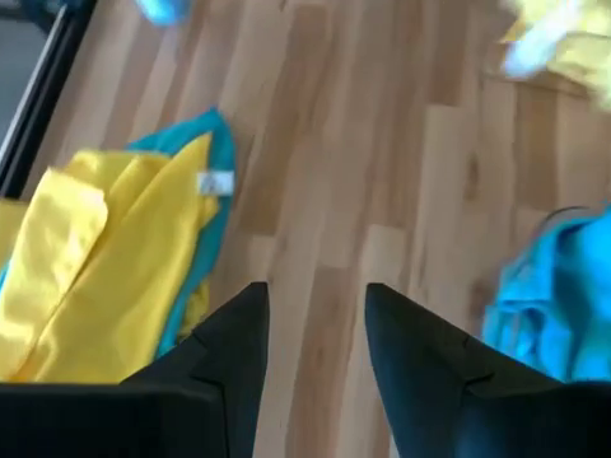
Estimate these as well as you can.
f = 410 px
Depth-wise, how much farther is the surface at x=481, y=150 than the surface at x=36, y=241? A rough figure will do. -> Around 0.08 meters
Depth-wise, how much farther is the surface at x=169, y=200 than the surface at x=528, y=318? A rough figure will do. -> Around 0.08 meters
Depth-wise, how much farther is the surface at x=570, y=178 than the surface at x=518, y=355? A rough figure will do. -> Around 0.13 meters
What depth would a depth sensor at the camera report for the surface at x=269, y=118? A rough figure will do. -> Around 0.44 meters
